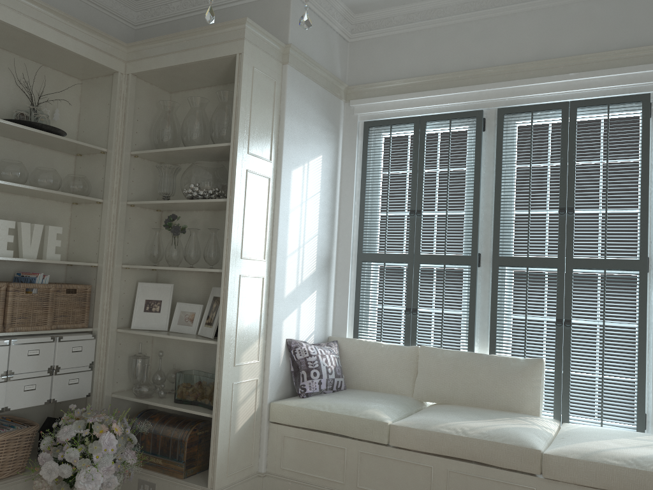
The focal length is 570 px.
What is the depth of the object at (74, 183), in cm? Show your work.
Endpoints: (61, 185), (90, 185)
Actual size ≈ 18.5 cm
Apparent size = 90 - 61 = 29 px
Depth = focal length × actual size / apparent size = 570 × 18.5 / 29 = 363.6 cm
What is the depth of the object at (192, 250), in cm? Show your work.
Endpoints: (192, 228), (192, 267)
Actual size ≈ 24.5 cm
Apparent size = 267 - 228 = 39 px
Depth = focal length × actual size / apparent size = 570 × 24.5 / 39 = 358.1 cm
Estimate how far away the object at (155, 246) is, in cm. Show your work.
Endpoints: (157, 228), (154, 265)
Actual size ≈ 24.6 cm
Apparent size = √((157 - 154)² + (265 - 228)²) = 37 px
Depth = focal length × actual size / apparent size = 570 × 24.6 / 37 = 379.0 cm
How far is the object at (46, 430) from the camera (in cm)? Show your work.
Endpoints: (59, 417), (38, 453)
Actual size ≈ 25.7 cm
Apparent size = √((59 - 38)² + (453 - 417)²) = 42 px
Depth = focal length × actual size / apparent size = 570 × 25.7 / 42 = 348.8 cm
